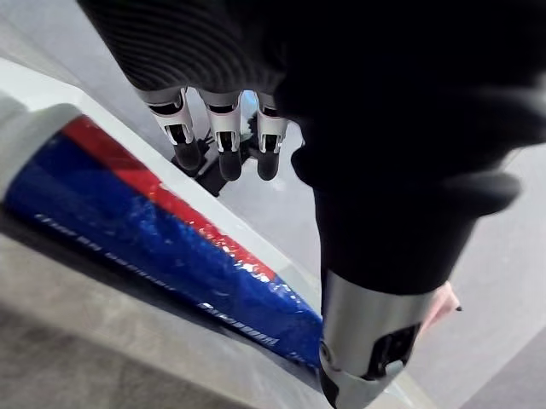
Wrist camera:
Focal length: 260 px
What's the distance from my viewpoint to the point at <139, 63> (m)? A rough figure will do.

Approximately 0.08m.

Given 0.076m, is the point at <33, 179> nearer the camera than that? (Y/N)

N.

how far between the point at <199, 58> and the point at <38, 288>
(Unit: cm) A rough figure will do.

Approximately 10cm.

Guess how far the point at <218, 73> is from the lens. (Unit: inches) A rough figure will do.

Approximately 3in.

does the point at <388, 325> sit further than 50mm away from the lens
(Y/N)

Y.

